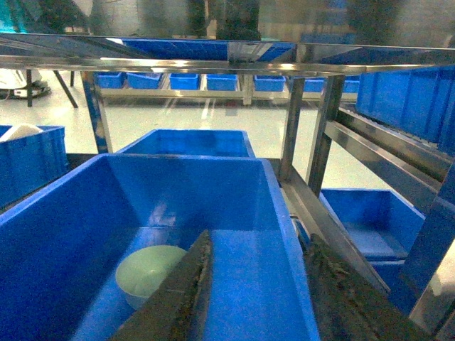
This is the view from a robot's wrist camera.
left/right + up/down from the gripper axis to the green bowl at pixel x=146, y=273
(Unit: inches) Left: 6.4 in / down: 12.5 in.
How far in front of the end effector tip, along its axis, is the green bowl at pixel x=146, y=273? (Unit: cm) Approx. 25.5 cm.
